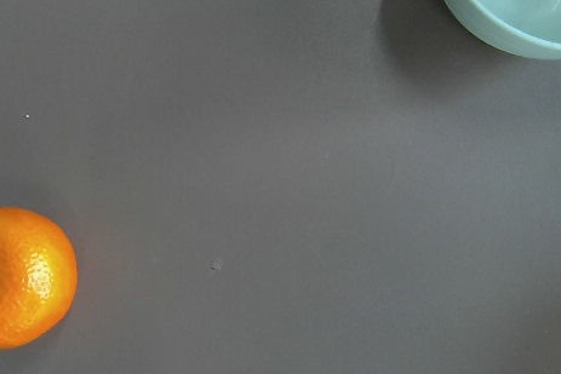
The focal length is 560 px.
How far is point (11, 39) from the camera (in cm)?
34.0
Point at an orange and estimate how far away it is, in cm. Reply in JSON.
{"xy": [0, 285], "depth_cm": 26.4}
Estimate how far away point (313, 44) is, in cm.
33.6
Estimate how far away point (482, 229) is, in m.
0.316
